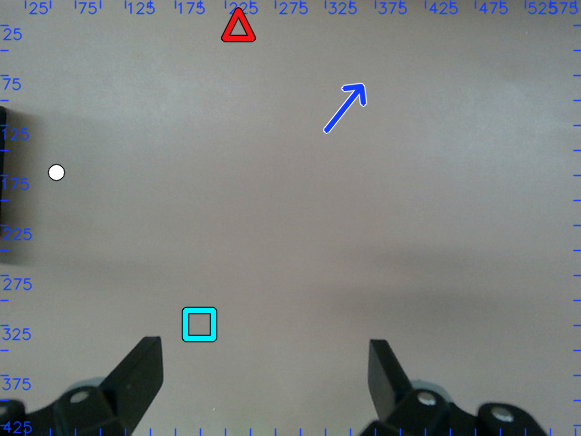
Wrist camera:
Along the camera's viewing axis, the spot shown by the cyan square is 61 cm out.
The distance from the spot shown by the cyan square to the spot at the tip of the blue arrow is 48 cm.
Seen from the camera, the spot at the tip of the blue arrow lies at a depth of 54 cm.
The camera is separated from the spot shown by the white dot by 56 cm.
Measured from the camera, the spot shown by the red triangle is 53 cm away.
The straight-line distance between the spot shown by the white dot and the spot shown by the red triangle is 37 cm.
